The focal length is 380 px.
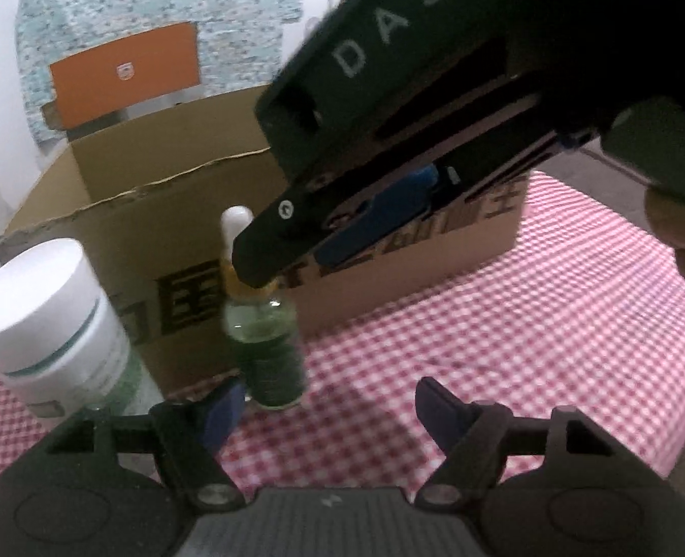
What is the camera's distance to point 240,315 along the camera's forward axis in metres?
0.14

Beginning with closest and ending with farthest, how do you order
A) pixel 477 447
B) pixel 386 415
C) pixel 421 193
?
1. pixel 477 447
2. pixel 421 193
3. pixel 386 415

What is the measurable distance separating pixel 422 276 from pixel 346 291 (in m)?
0.06

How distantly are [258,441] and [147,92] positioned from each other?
1.13 meters

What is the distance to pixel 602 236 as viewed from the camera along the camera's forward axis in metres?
0.29

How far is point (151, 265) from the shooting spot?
0.14 meters

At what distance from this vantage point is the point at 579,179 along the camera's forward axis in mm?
591

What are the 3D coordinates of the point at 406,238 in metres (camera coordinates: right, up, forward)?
(0.036, 0.023, 0.212)

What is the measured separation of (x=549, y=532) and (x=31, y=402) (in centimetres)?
13.0

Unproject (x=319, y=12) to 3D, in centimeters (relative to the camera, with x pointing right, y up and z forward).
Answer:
(-10.6, 133.6, 156.5)

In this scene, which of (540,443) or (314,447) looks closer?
(540,443)

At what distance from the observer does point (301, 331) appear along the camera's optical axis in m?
0.21

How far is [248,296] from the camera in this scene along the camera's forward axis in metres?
0.14

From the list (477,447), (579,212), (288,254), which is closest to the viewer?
(477,447)

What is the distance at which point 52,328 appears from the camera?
8.1cm

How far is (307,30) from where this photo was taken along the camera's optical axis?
5.275ft

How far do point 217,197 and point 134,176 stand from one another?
22.1cm

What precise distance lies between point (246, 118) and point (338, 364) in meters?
0.26

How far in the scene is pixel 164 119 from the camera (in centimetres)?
29.7

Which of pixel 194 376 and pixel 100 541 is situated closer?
pixel 100 541

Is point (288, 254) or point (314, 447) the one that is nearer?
point (288, 254)

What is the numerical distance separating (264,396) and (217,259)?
0.208 ft

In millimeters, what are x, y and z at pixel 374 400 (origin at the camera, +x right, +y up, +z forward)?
(16, -59, 179)
